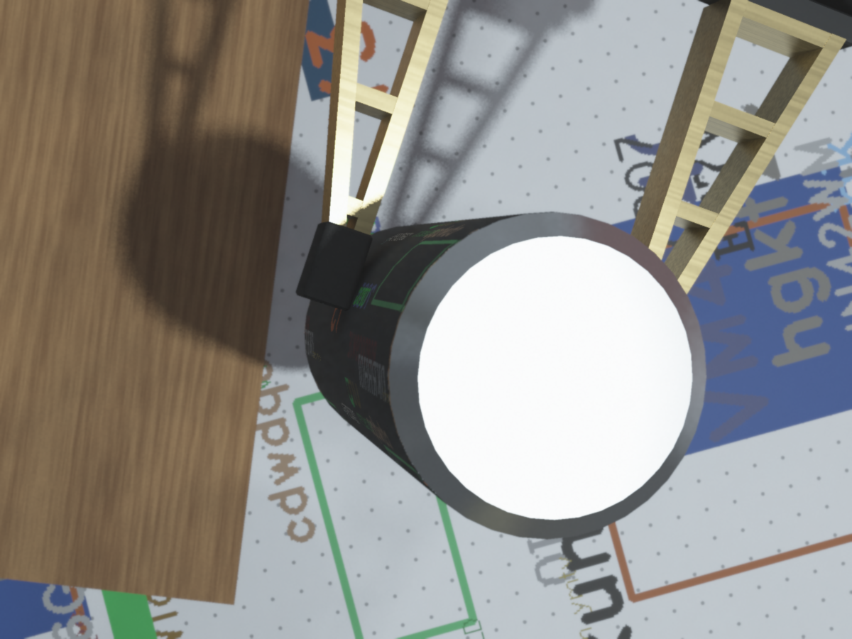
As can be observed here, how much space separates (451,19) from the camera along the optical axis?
0.51m

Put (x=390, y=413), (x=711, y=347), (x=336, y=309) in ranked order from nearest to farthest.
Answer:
(x=390, y=413) → (x=336, y=309) → (x=711, y=347)

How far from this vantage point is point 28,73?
50.1 centimetres

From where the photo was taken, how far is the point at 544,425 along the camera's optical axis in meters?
0.24

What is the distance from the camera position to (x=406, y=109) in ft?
0.95

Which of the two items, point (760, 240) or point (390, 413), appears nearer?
point (390, 413)

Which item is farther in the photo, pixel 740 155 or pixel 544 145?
pixel 544 145

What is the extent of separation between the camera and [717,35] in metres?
0.30

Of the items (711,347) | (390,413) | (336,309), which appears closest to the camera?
(390,413)

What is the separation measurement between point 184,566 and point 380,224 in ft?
0.43

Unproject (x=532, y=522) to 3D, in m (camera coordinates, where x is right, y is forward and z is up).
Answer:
(0.017, 0.238, -0.032)

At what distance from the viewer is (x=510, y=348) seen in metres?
0.23

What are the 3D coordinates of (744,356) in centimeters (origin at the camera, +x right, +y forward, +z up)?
(10.7, 50.2, -1.2)

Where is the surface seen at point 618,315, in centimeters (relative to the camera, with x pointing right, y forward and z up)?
(3.1, 23.8, 0.1)

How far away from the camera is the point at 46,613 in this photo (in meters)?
0.49

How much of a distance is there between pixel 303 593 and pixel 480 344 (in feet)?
0.91

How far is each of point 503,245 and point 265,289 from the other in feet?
0.89

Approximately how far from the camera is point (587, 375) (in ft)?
0.78

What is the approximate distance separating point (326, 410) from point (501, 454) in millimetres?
266

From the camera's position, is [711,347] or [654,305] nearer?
[654,305]

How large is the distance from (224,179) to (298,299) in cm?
4.8

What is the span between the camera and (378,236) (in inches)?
13.29

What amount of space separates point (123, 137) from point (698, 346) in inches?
11.91
